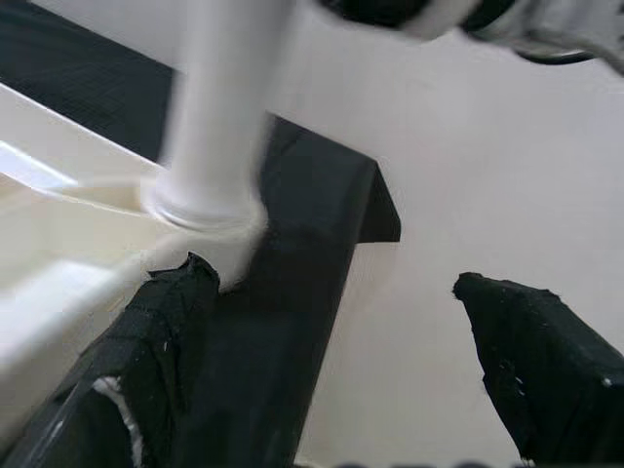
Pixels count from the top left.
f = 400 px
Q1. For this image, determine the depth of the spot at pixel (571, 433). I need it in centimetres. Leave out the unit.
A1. 6.5

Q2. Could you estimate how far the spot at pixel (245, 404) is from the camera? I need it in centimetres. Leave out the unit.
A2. 19.3

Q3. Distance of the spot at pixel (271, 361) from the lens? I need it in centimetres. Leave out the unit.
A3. 21.8

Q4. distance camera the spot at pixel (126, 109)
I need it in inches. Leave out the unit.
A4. 14.8

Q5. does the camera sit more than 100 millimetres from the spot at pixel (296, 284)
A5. yes

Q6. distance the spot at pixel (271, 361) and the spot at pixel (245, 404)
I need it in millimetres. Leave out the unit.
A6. 30

